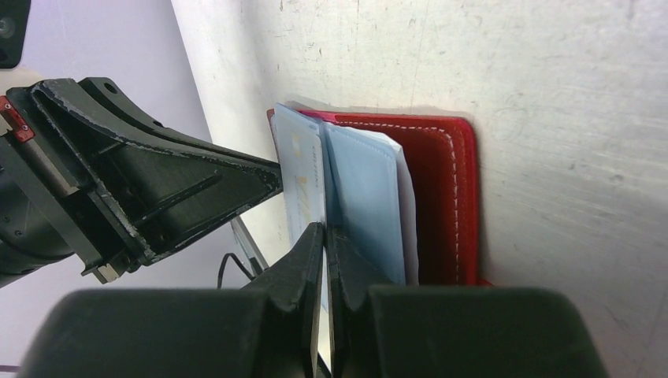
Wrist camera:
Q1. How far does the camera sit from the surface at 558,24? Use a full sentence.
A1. The surface at 558,24 is at a depth of 2.1 in.

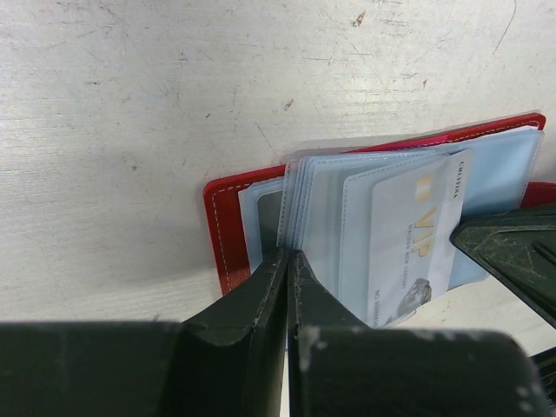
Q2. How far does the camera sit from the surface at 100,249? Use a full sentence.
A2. The surface at 100,249 is at a depth of 5.1 in.

